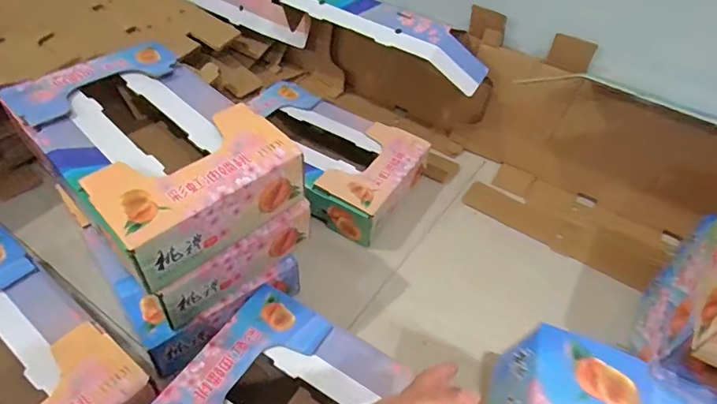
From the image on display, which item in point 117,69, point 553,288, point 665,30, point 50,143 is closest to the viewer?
point 50,143

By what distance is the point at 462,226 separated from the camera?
94.7cm

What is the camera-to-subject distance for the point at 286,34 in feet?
3.83

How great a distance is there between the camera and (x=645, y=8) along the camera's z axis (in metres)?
1.37

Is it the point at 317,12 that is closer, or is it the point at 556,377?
the point at 556,377

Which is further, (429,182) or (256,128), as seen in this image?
(429,182)

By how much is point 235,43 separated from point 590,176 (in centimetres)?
90.5

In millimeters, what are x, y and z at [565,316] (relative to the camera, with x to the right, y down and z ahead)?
(357, 198, 811)

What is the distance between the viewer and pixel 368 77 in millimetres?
1213

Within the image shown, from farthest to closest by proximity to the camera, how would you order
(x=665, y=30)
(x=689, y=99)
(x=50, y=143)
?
(x=689, y=99) > (x=665, y=30) > (x=50, y=143)

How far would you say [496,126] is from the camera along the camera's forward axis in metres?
1.04

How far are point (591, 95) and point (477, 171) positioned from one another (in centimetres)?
27.4

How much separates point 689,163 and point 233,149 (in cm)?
84.3

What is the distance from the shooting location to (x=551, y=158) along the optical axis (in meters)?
1.02

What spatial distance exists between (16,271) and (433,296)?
665mm

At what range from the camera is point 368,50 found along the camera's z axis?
117.6cm

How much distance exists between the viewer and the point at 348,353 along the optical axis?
2.136ft

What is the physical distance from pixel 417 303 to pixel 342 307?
0.14 meters

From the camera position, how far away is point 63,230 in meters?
0.90

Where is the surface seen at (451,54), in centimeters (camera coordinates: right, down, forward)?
(18.6, -29.6, 94.2)

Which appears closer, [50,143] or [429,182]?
[50,143]

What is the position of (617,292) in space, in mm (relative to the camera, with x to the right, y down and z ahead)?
(458, 160, 831)

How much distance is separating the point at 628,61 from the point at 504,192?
0.81 m
